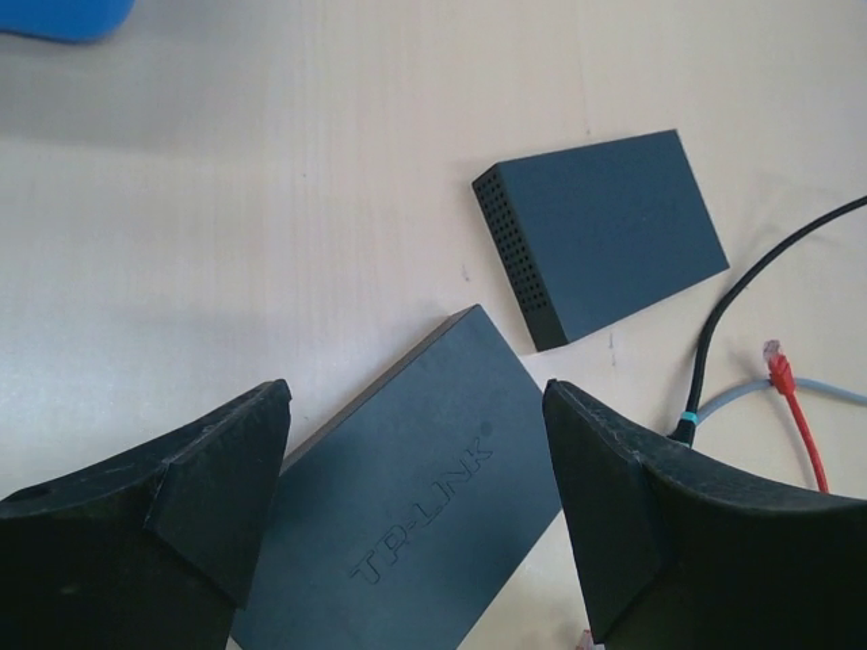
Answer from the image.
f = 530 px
The breadth of the black TP-LINK switch seen at (603,230) is about 0.096m.
Seen from the camera, the black TP-LINK switch seen at (603,230) lies at a depth of 0.290m.
